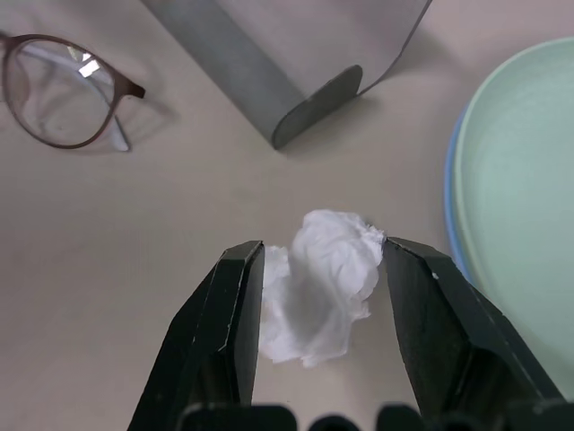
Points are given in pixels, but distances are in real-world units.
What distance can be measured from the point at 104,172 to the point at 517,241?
0.632 feet

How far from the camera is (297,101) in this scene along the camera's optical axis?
14.9cm

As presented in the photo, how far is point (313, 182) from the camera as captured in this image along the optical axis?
0.168 m

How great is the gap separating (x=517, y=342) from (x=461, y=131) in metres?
0.109

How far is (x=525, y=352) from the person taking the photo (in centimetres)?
6.2

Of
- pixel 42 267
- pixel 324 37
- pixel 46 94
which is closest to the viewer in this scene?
pixel 42 267

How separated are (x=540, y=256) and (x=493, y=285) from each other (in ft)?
0.105

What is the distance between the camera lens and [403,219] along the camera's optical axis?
0.542ft

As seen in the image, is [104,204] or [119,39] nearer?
[104,204]

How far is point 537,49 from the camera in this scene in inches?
6.18

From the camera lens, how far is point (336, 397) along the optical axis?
133 millimetres

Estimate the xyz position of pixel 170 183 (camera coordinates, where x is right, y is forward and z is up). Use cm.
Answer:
(-5.1, 16.2, 1.5)

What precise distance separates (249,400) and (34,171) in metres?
0.145

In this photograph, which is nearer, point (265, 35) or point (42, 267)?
point (42, 267)

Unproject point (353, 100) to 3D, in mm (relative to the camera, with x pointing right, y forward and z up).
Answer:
(37, 185, 61)

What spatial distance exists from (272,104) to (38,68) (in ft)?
0.398

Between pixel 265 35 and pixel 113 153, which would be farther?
pixel 265 35

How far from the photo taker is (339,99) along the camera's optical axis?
174mm

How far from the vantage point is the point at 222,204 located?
0.161 m

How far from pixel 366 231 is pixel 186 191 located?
0.083 m

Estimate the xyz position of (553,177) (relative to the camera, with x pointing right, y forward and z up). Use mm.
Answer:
(137, 176, 20)

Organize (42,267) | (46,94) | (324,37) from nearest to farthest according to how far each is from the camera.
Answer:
1. (42,267)
2. (46,94)
3. (324,37)

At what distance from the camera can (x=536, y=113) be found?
0.180 metres
